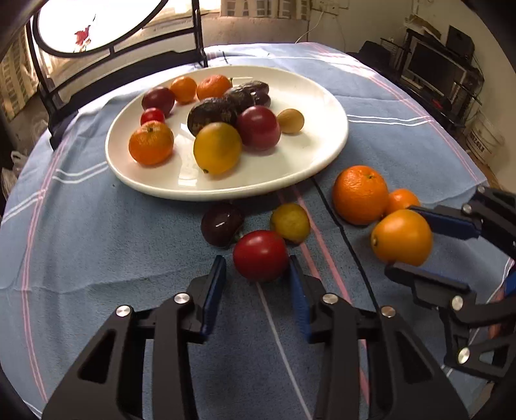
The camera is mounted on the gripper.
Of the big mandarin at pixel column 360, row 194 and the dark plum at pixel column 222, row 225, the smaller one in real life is the dark plum.
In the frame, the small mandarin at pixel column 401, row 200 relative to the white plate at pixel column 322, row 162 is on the right.
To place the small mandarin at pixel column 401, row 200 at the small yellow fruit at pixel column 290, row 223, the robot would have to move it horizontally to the left in the image.
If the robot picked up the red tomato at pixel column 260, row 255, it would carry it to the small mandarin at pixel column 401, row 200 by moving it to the right in the frame.
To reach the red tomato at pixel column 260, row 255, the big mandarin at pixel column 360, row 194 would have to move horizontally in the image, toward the left.
